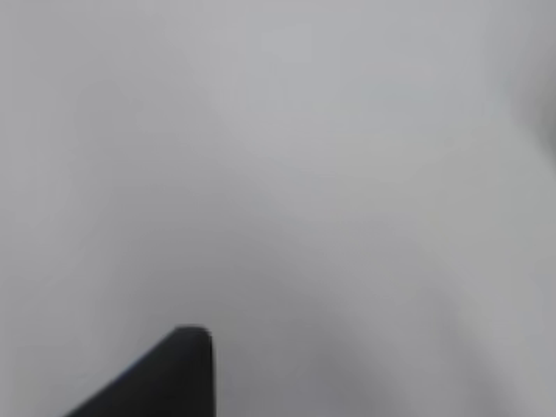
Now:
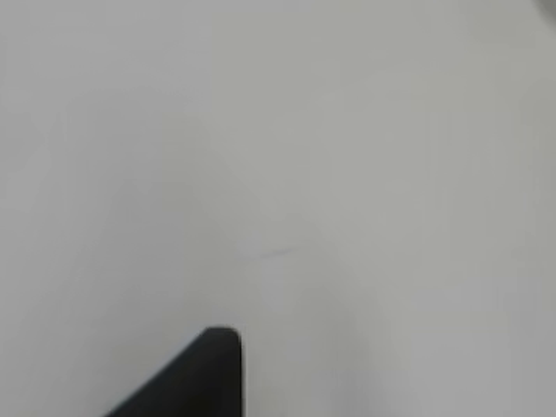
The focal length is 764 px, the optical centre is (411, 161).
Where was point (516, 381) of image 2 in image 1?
out of view
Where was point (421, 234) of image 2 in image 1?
out of view
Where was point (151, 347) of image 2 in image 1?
out of view
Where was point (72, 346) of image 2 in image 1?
out of view
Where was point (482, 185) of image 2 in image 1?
out of view
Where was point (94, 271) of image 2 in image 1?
out of view
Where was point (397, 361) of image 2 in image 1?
out of view
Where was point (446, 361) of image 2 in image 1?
out of view
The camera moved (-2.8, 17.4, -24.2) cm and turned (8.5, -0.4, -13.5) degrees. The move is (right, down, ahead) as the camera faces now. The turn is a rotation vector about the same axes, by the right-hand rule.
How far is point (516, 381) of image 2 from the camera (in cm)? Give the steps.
Match in image 1: out of view, so can't triangulate
Estimated depth ~ 35.1 cm
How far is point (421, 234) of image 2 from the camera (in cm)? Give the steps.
Match in image 1: out of view, so can't triangulate
Estimated depth ~ 40.3 cm
